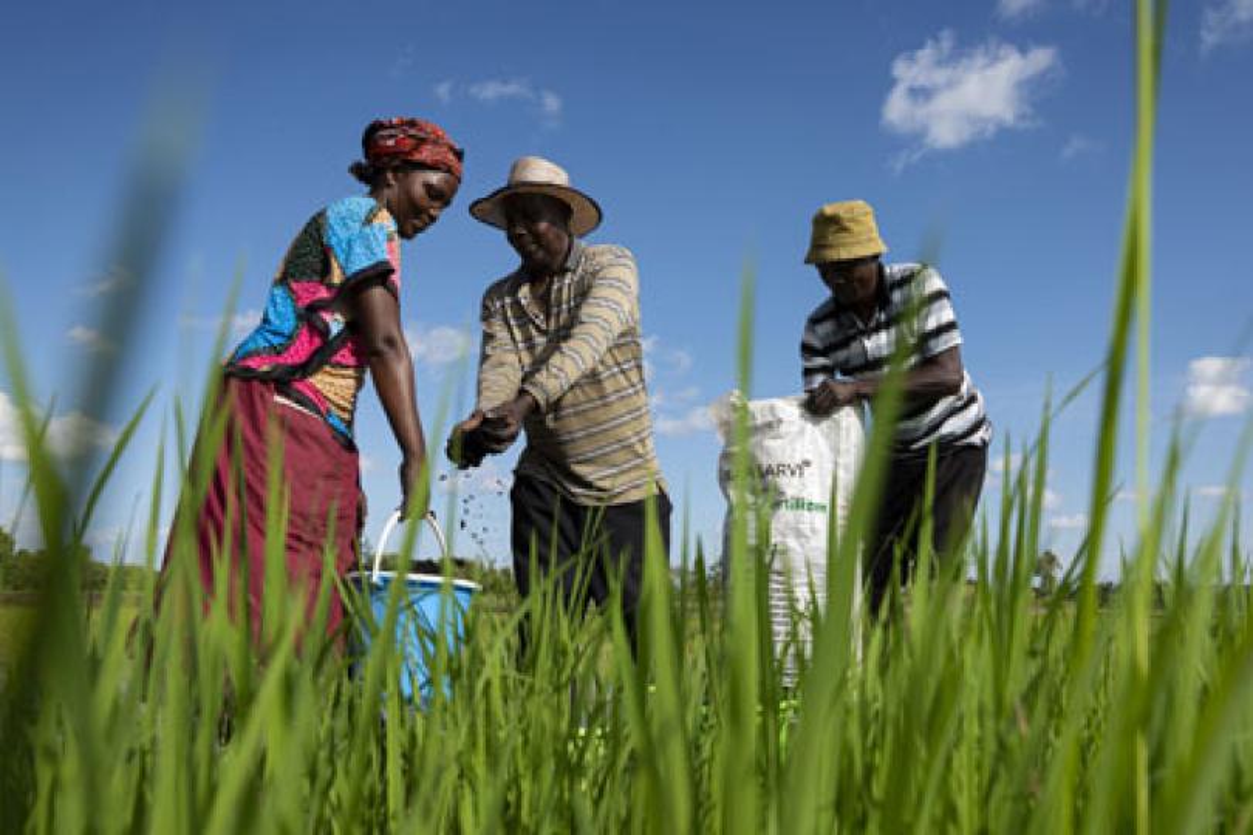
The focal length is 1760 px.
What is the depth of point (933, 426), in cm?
492.3
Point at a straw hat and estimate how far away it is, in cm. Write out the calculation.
Position in the image: (539, 184)
Opposite edges: (474, 201), (599, 206)
Size in the image = √((599 - 474)² + (206 - 201)²) = 125 px
Real size ≈ 34.7 cm
Depth = focal length × real size / size in the image = 1760 × 34.7 / 125 = 488.6 cm
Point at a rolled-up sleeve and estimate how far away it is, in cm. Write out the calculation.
Position in the image: (590, 330)
Opposite edges: (539, 405), (635, 260)
Size in the image = √((635 - 539)² + (405 - 260)²) = 174 px
Real size ≈ 45.6 cm
Depth = focal length × real size / size in the image = 1760 × 45.6 / 174 = 461.2 cm
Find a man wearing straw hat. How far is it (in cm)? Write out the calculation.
Position in the image: (565, 393)
Opposite edges: (537, 156), (630, 634)
Size in the image = √((630 - 537)² + (634 - 156)²) = 487 px
Real size ≈ 133.2 cm
Depth = focal length × real size / size in the image = 1760 × 133.2 / 487 = 481.4 cm
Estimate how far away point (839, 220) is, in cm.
489.5
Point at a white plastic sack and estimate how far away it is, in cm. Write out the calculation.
Position in the image: (792, 497)
Opposite edges: (789, 398), (789, 682)
Size in the image = 682 - 398 = 284 px
Real size ≈ 77.8 cm
Depth = focal length × real size / size in the image = 1760 × 77.8 / 284 = 482.1 cm
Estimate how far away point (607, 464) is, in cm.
479.7
